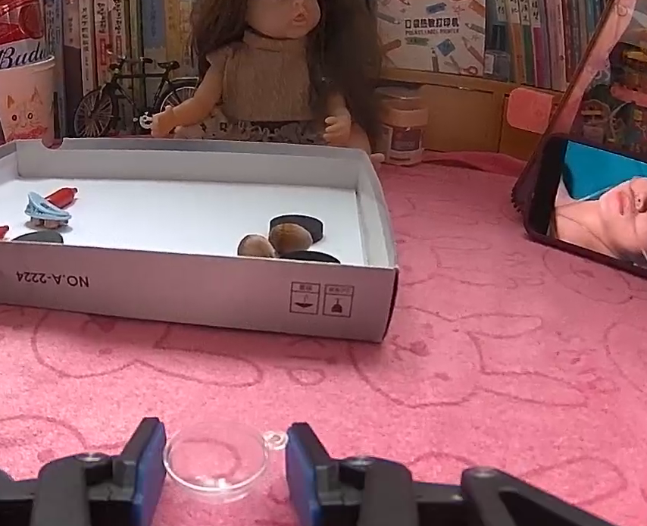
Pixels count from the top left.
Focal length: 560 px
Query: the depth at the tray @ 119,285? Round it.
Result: Approximately 24 cm
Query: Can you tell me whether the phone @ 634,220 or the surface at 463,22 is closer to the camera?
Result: The phone @ 634,220
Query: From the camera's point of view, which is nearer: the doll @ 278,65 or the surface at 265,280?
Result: The surface at 265,280
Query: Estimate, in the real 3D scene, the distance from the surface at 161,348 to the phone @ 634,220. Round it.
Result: Approximately 32 cm
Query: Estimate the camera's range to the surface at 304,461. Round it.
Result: Approximately 11 cm
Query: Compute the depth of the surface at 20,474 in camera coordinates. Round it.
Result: Approximately 15 cm
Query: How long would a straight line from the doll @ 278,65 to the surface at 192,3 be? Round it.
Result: Approximately 17 cm
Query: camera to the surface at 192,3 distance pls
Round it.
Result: Approximately 58 cm
